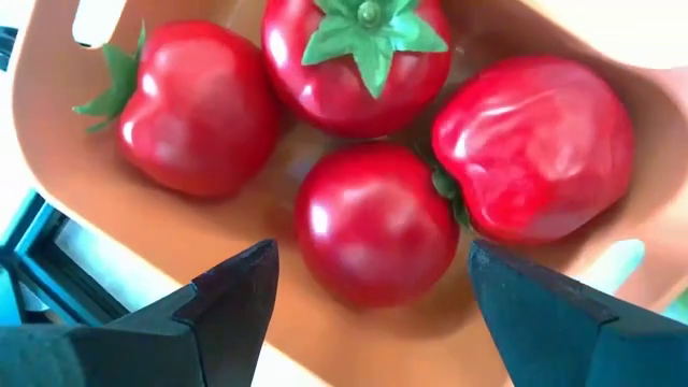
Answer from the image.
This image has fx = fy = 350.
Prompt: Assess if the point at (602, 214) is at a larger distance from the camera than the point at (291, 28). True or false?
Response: True.

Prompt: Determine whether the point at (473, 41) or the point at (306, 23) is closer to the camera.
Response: The point at (306, 23).

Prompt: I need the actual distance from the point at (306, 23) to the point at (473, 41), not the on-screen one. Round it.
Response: 7 cm.

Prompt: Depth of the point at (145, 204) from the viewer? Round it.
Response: 14 cm.

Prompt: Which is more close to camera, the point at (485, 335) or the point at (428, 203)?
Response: The point at (428, 203).

